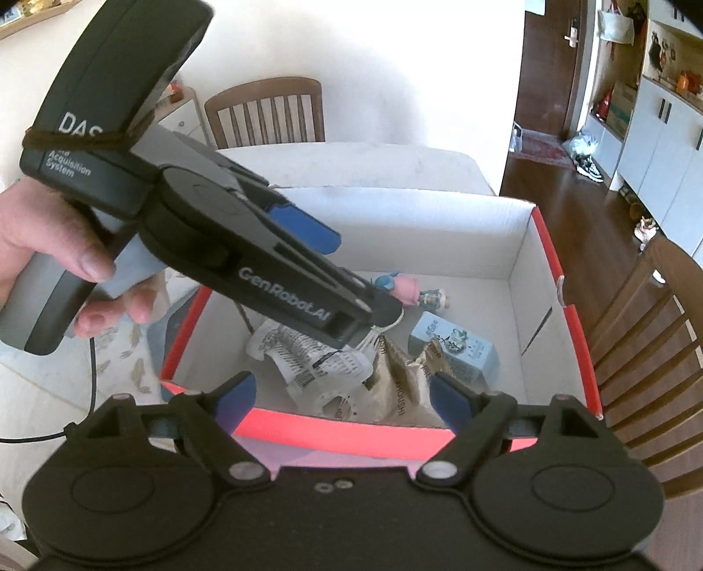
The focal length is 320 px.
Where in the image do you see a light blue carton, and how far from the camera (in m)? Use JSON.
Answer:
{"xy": [455, 349], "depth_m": 0.253}

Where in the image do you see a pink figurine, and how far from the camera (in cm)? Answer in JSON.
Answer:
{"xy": [407, 288], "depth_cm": 29.3}

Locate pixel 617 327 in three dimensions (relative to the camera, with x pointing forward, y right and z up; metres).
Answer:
(0.491, 0.555, -0.056)

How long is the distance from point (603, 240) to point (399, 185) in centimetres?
170.8

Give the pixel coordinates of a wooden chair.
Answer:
(650,330)

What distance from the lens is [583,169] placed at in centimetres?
180.5

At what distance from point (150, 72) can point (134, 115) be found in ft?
0.045

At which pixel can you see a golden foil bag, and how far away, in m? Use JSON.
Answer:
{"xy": [400, 382], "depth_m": 0.246}

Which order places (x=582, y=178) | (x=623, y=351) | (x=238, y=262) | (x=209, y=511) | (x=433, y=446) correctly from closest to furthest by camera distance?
(x=209, y=511)
(x=238, y=262)
(x=433, y=446)
(x=623, y=351)
(x=582, y=178)

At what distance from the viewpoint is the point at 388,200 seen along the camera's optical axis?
0.934 feet

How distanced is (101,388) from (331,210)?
0.323 meters

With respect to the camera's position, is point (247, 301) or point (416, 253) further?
point (416, 253)

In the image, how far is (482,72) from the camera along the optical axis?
0.864m

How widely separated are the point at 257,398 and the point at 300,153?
1.515 ft

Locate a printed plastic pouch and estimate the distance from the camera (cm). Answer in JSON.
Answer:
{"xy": [317, 365], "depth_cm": 25.4}

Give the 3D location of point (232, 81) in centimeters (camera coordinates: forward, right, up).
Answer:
(100.6, -43.1, 84.8)

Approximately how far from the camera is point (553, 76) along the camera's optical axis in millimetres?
1805

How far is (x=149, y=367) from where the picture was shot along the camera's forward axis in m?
0.304

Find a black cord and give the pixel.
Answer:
(93, 387)

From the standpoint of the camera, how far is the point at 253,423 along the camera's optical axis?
0.653 feet

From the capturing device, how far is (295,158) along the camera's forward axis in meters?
0.554

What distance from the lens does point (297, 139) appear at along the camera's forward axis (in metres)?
1.144

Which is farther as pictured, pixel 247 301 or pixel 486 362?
pixel 486 362
